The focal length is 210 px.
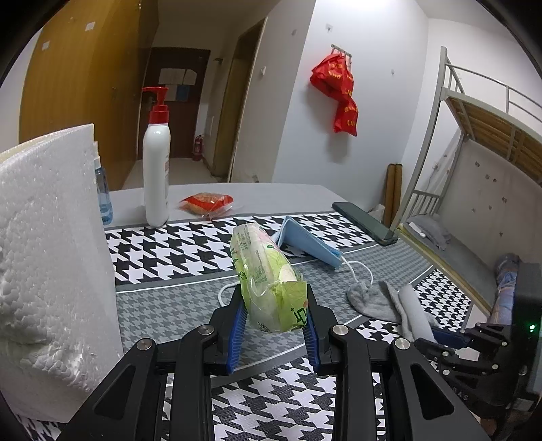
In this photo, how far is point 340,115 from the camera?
126.1 centimetres

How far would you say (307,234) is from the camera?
272mm

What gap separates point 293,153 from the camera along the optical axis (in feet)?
4.437

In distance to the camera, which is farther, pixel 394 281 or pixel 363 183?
pixel 363 183

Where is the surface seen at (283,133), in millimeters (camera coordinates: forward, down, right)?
(1236, -659, 69)

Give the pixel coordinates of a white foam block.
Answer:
(50, 254)

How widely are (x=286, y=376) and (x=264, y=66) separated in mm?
1937

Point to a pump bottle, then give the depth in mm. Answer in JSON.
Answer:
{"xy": [155, 170], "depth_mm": 232}

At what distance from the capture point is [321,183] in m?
1.617

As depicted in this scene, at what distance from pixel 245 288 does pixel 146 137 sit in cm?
23.7

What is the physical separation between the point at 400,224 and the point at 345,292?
1.352 m

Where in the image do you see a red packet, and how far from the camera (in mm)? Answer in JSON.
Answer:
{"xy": [206, 202], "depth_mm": 327}

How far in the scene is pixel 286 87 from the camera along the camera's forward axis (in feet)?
3.700

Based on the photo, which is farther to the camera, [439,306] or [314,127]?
[314,127]

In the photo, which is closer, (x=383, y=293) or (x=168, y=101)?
(x=383, y=293)

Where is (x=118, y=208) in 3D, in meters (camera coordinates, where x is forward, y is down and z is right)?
(0.297, -0.050, -0.278)

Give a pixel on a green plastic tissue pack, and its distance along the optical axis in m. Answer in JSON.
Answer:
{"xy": [260, 265], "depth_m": 0.111}

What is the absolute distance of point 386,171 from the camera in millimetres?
1949

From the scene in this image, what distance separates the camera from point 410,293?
0.227 metres

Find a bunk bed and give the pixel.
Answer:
(474,136)

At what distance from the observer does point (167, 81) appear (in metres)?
2.411

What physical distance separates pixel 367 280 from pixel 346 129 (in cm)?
139.7

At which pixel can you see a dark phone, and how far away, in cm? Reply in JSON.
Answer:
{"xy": [364, 222], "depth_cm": 42.3}
